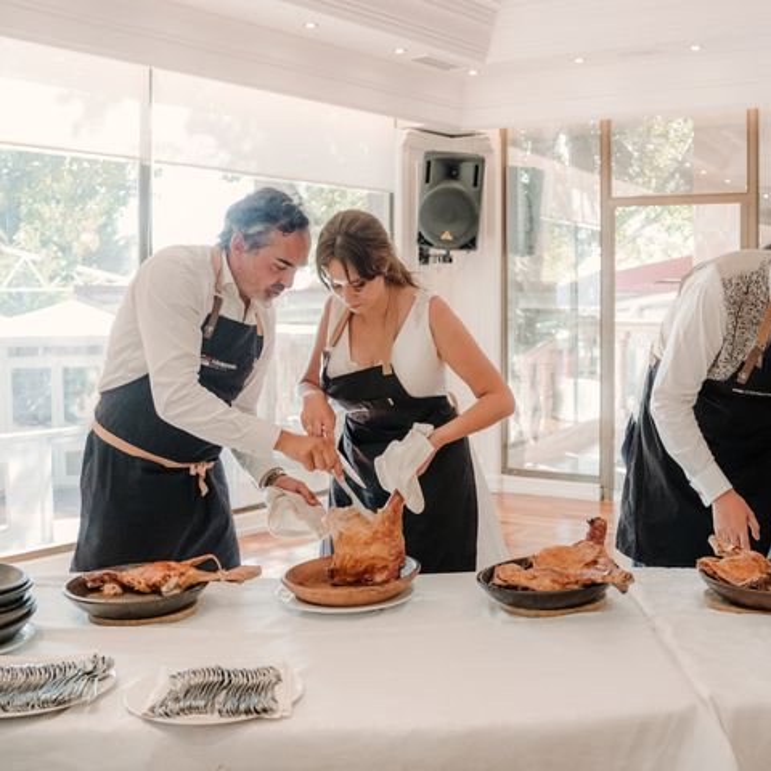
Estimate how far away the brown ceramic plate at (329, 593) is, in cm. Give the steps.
Edge pixels: (282, 580), (412, 584)
Real size ≈ 23.6 cm
Size in pixels = √((412 - 282)² + (584 - 580)²) = 130 px
Focal length ≈ 1010 px
Distance = focal length · real size / size in pixels = 1010 · 23.6 / 130 = 183.4 cm
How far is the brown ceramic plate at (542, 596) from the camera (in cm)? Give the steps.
Edge pixels: (488, 567), (593, 603)
Real size ≈ 19.8 cm
Size in pixels = √((593 - 488)² + (603 - 567)²) = 111 px
Distance = focal length · real size / size in pixels = 1010 · 19.8 / 111 = 180.2 cm
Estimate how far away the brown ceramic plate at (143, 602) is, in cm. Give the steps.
Edge pixels: (63, 591), (195, 604)
Real size ≈ 23.0 cm
Size in pixels = √((195 - 63)² + (604 - 591)²) = 133 px
Distance = focal length · real size / size in pixels = 1010 · 23.0 / 133 = 174.7 cm
